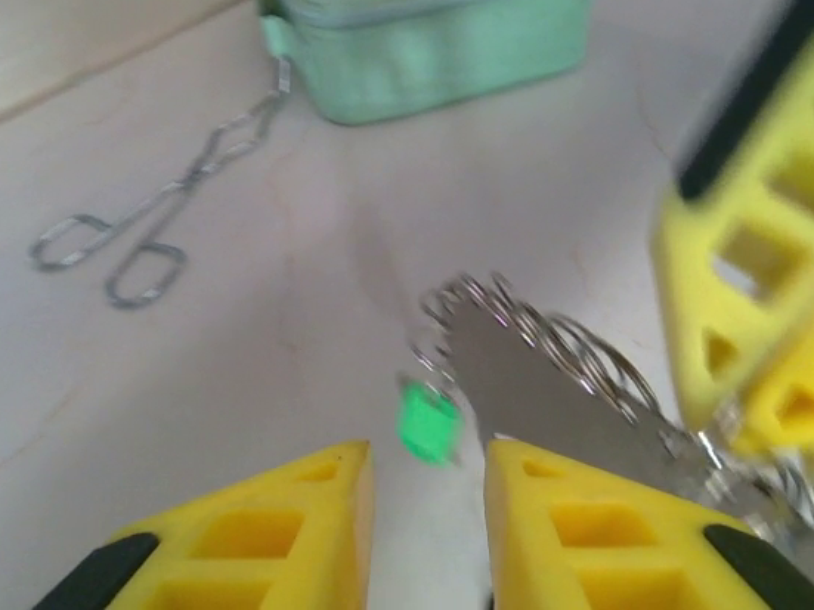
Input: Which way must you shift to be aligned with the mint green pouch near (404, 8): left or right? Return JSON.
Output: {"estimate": "left"}
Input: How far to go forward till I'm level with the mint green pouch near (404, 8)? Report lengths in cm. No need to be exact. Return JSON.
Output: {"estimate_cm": 33}
